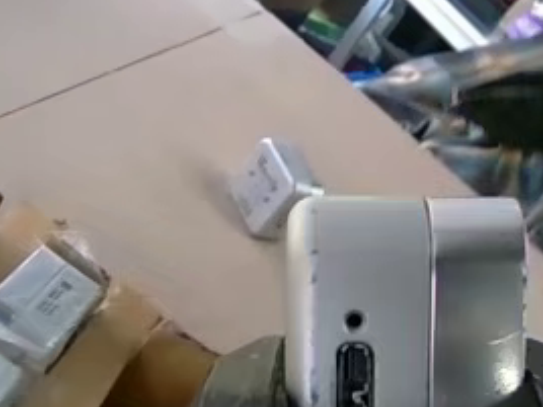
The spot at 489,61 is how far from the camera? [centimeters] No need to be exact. about 103 cm
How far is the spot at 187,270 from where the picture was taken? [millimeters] about 361 mm
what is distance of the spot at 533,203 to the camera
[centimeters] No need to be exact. about 94 cm
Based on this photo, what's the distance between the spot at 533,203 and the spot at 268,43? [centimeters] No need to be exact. about 46 cm
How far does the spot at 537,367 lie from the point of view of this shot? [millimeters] about 80 mm
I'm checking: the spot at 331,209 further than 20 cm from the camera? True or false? false
